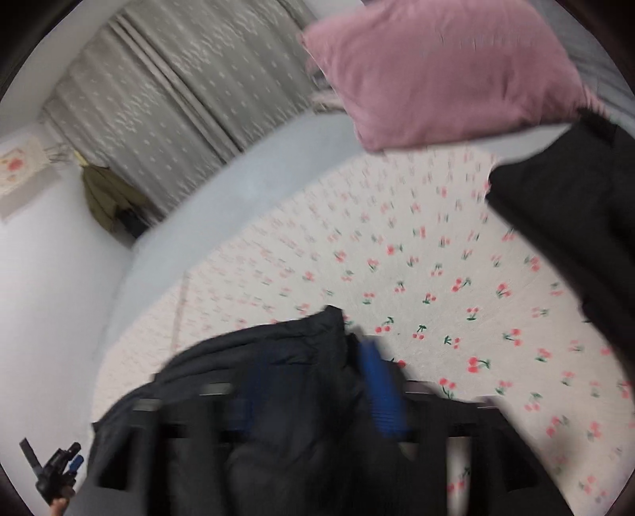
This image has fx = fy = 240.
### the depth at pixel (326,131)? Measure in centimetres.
68.0 centimetres

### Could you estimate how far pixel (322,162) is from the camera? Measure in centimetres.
53.1 centimetres

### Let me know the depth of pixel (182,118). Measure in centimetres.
167.7 centimetres

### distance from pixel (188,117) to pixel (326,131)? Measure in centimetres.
193.2 centimetres

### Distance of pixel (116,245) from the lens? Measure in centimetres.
185.0 centimetres

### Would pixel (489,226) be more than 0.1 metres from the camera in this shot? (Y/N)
Y

